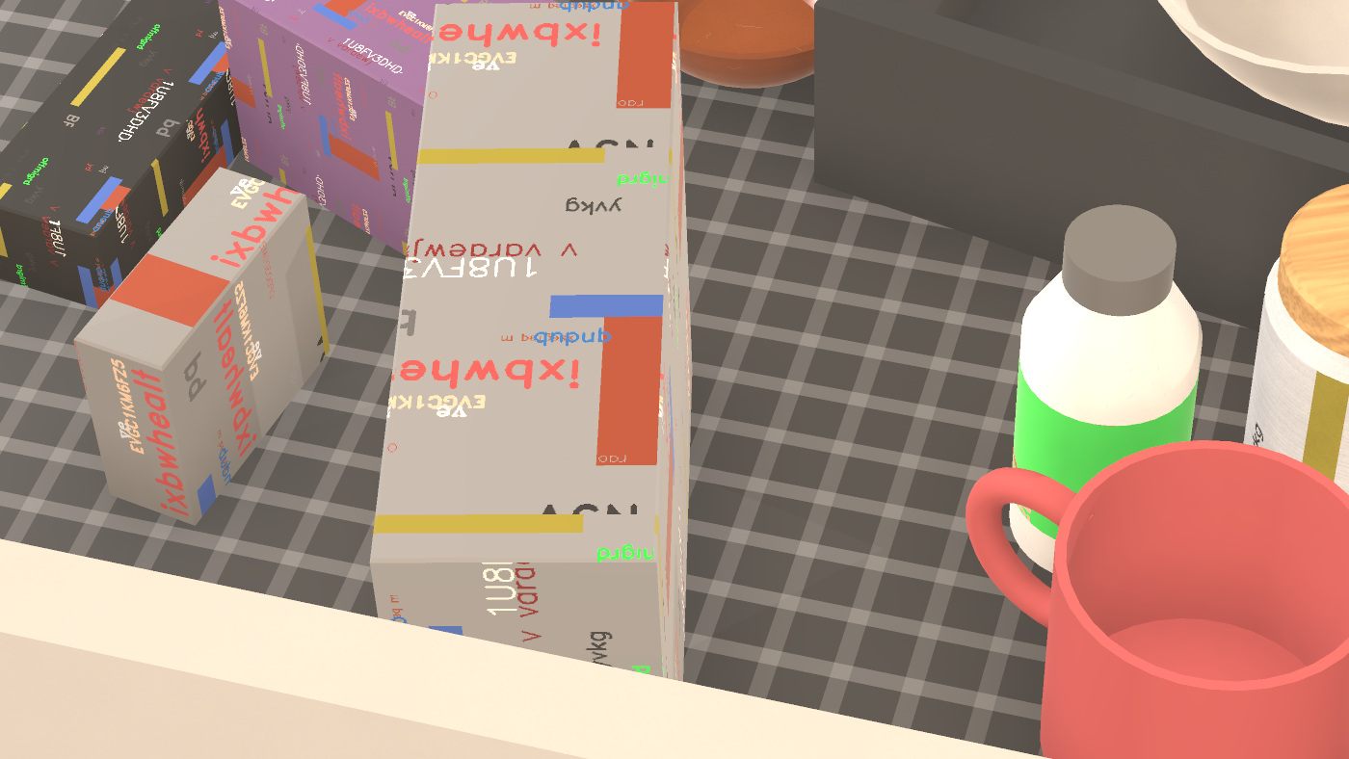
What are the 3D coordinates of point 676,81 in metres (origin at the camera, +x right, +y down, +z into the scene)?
(0.001, -0.082, 0.886)

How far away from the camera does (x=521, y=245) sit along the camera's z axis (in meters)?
0.83

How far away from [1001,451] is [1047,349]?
3.64 inches

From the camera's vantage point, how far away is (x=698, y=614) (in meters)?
0.93

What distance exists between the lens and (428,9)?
3.310 ft

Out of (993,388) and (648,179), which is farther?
(993,388)

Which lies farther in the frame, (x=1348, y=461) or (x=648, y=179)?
(x=1348, y=461)

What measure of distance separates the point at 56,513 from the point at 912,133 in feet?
0.95

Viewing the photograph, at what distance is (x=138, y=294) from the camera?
0.93 metres

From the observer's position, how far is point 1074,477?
35.68 inches

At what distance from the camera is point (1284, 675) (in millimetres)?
815

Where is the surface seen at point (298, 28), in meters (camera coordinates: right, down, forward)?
(-0.117, -0.109, 1.004)

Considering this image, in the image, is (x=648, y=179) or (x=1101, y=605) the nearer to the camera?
(x=648, y=179)

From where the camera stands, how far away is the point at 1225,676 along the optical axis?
907 mm

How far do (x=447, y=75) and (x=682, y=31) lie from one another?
24.3 centimetres

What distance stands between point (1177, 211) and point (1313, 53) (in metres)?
0.12

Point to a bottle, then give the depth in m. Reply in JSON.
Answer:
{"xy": [1102, 359], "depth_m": 0.877}

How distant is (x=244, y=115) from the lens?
1.05 meters
